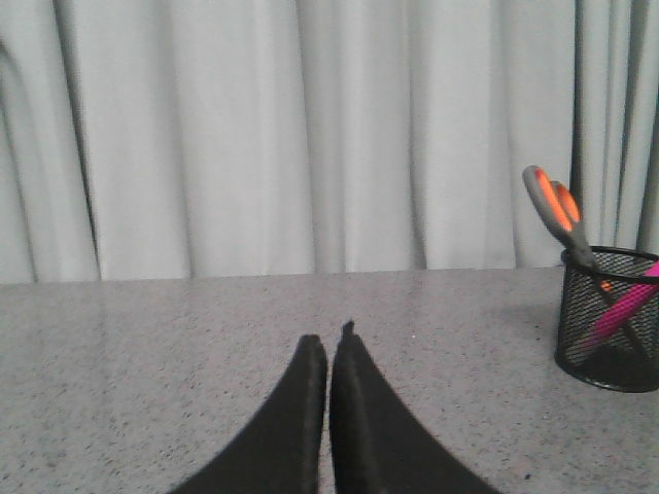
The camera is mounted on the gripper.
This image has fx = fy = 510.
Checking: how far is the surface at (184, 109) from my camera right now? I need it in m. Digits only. 0.619
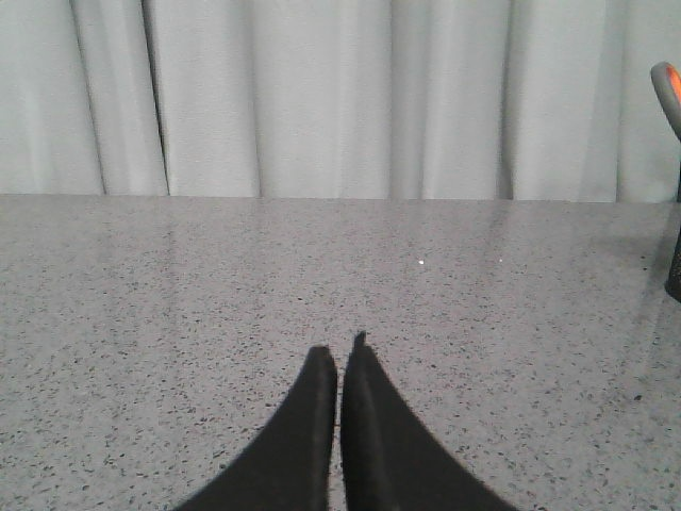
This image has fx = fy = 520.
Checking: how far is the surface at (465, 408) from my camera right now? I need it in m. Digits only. 0.270
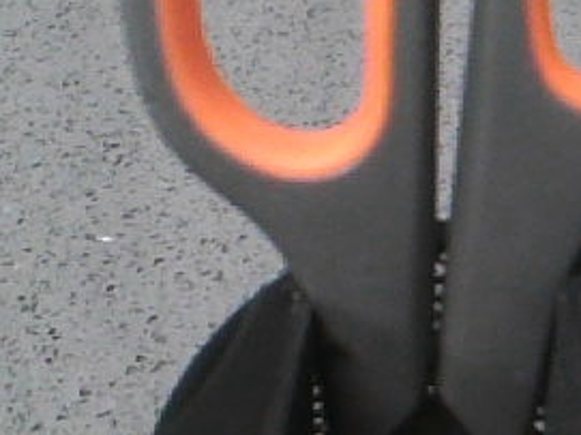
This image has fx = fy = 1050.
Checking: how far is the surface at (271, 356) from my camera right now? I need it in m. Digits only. 0.098
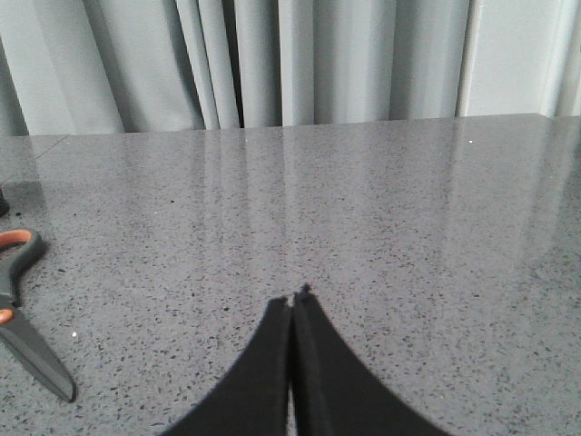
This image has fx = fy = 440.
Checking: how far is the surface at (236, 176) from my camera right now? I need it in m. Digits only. 0.472
